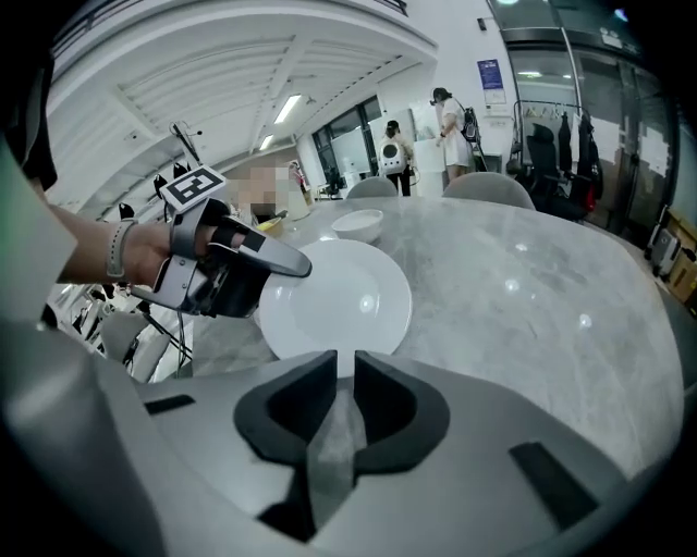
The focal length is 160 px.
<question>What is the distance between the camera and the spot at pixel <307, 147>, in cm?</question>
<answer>Around 459.7 cm.</answer>
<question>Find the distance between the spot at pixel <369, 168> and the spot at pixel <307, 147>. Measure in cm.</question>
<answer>Around 252.2 cm.</answer>
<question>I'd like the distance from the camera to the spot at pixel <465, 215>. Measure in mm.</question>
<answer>Around 313 mm.</answer>
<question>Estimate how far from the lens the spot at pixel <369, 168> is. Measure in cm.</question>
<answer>Around 379.6 cm.</answer>
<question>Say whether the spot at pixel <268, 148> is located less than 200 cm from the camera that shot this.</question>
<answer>Nope.</answer>
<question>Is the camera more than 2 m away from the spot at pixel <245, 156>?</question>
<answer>Yep.</answer>
